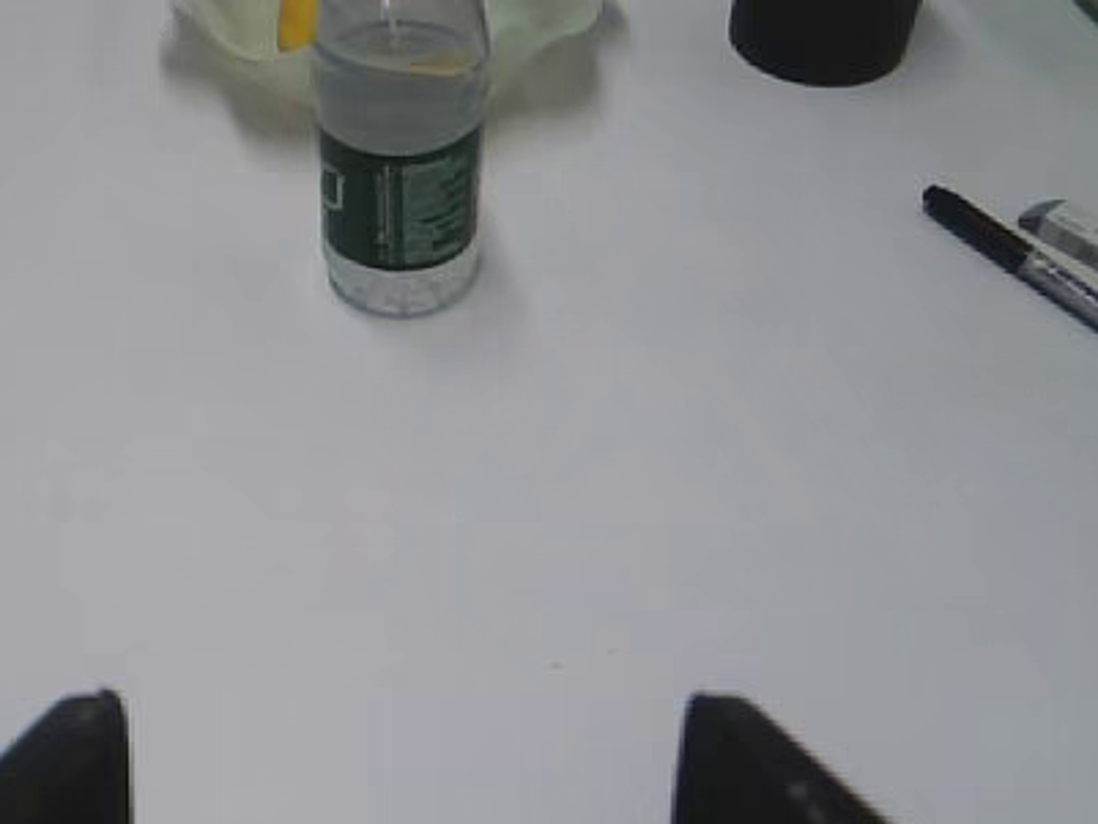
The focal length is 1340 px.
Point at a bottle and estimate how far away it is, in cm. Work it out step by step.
Pixel: (401, 56)
Edge pixels: (313, 69), (486, 69)
Apparent size = 486 - 313 = 173 px
True size ≈ 5.6 cm
Depth = focal length × true size / apparent size = 1340 × 5.6 / 173 = 43.4 cm
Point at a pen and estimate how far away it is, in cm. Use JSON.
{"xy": [1009, 247], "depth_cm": 51.0}
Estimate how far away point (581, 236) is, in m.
0.529
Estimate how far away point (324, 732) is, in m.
0.390
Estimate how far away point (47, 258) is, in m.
0.527
